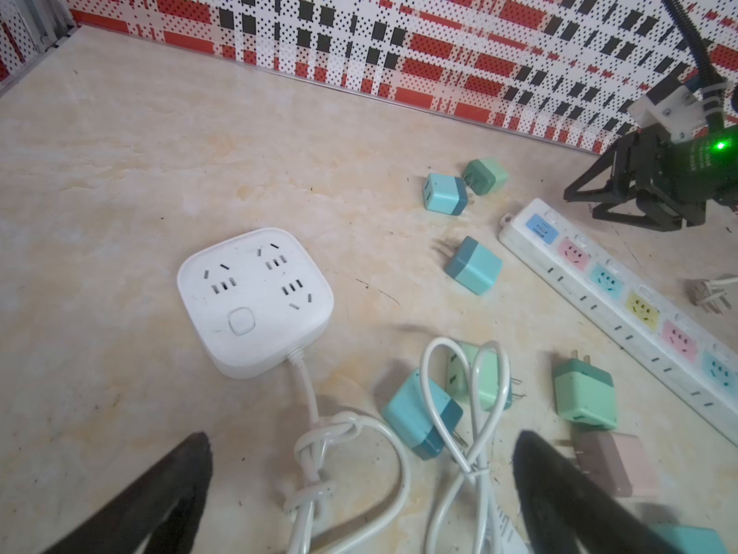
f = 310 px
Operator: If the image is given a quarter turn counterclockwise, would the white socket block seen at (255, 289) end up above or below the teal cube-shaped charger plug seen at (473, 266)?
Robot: below
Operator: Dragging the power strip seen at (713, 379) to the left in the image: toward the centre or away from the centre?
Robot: toward the centre
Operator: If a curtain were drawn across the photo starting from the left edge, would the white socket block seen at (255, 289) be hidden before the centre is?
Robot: yes
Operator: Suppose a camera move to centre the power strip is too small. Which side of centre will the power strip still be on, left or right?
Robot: right
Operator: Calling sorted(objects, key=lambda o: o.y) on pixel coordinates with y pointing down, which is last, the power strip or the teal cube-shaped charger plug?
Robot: the power strip
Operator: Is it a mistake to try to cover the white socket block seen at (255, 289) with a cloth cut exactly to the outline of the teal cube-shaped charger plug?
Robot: yes
